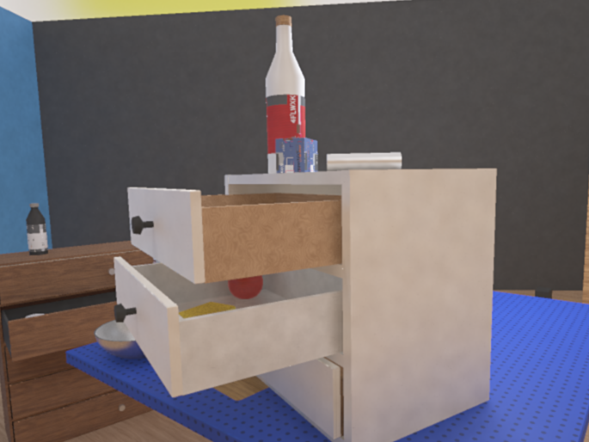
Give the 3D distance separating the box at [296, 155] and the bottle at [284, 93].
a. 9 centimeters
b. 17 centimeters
b. 17 centimeters
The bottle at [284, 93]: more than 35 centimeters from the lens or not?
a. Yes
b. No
a. Yes
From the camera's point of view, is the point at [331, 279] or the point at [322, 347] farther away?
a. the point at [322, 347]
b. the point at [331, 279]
b. the point at [331, 279]
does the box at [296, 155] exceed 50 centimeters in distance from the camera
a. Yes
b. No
a. Yes
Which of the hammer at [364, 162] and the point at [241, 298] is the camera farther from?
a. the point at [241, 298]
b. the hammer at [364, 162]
a. the point at [241, 298]
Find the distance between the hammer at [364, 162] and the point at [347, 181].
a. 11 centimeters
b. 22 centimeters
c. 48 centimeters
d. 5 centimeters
a. 11 centimeters
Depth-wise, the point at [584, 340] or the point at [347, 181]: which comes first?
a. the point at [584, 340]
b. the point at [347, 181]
b. the point at [347, 181]
